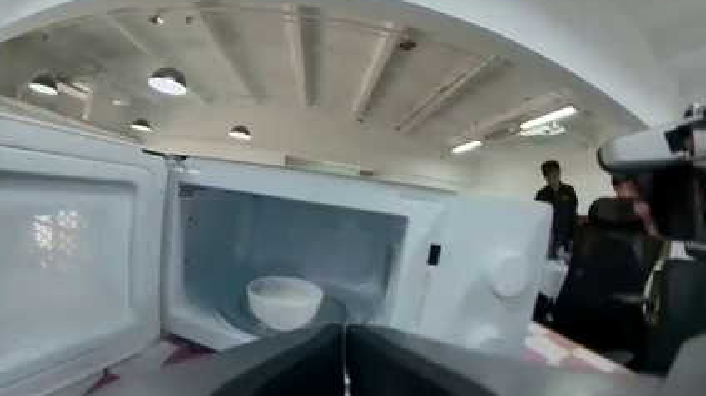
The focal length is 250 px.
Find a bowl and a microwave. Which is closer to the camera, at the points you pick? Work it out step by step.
Bowl: pixel (283, 303), depth ≈ 29.4 cm
Microwave: pixel (109, 255), depth ≈ 21.4 cm
Compare the depths: 21.4 < 29.4
Closer: microwave
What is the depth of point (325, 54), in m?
4.303
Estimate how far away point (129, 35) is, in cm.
297.6
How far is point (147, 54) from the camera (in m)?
3.655
